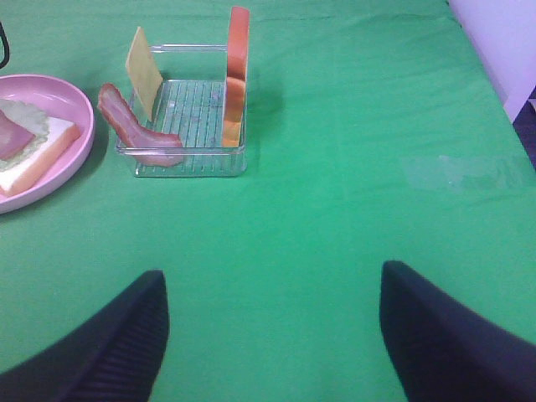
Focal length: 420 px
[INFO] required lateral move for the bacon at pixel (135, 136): left
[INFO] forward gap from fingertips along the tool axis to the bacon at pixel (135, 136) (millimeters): 339
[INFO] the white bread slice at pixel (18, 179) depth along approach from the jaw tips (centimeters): 31.2
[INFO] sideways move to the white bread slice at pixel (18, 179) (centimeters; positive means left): +25.0
